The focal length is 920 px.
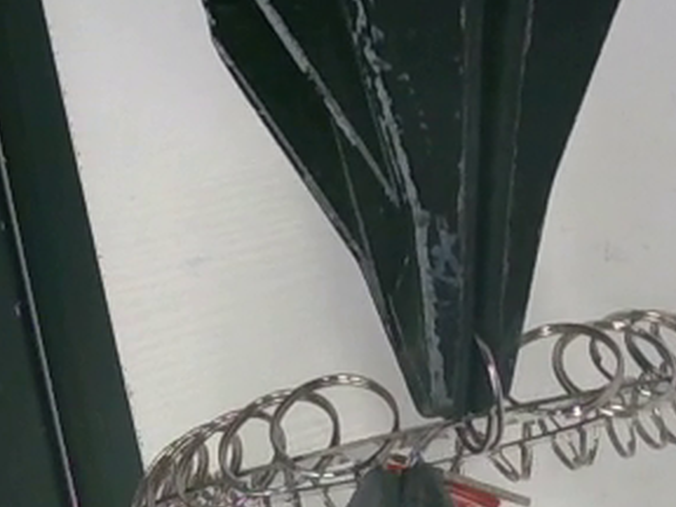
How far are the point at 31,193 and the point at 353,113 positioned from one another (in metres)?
0.329

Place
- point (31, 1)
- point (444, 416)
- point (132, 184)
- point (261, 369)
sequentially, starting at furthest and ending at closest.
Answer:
point (31, 1), point (132, 184), point (261, 369), point (444, 416)

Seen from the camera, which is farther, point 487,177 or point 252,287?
point 252,287

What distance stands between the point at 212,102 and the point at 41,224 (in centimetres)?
9.6

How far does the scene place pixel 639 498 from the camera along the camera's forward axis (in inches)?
15.17

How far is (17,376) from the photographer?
0.410 meters

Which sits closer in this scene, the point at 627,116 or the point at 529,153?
the point at 529,153

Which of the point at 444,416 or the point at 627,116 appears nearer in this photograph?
the point at 444,416

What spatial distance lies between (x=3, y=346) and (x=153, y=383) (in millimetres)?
68

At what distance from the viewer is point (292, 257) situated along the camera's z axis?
0.421 metres

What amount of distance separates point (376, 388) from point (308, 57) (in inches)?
10.95

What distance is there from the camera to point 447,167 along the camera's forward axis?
0.122m

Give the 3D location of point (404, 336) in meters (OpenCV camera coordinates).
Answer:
(0.011, 0.014, 0.148)

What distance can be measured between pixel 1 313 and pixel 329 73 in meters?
0.320

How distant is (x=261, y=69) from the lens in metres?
0.156

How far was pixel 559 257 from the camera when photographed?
16.41 inches

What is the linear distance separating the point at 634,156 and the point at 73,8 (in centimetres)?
27.2

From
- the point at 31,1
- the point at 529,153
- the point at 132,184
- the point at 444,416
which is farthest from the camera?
the point at 31,1

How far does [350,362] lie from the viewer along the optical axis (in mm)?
407

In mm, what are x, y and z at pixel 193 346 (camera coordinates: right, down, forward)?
(-64, 42, 412)

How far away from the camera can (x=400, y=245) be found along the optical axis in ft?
0.470

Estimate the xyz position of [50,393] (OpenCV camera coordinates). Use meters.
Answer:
(-0.126, 0.062, 0.409)

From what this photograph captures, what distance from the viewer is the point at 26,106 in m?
0.448
